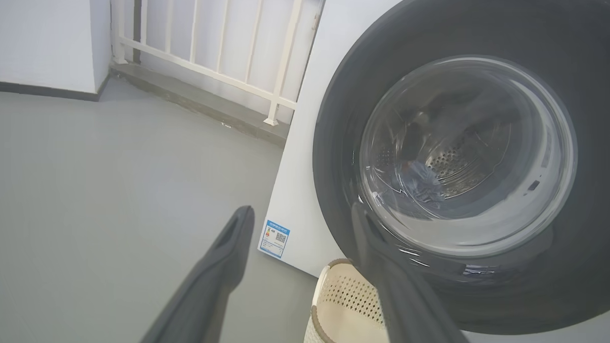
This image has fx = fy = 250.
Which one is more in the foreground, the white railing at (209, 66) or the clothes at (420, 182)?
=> the clothes
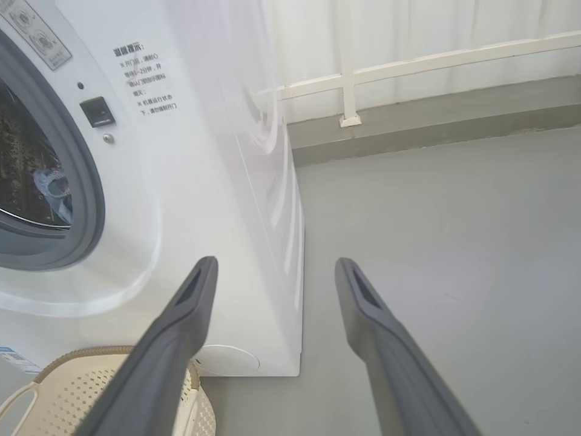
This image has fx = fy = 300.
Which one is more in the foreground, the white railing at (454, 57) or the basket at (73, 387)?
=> the basket
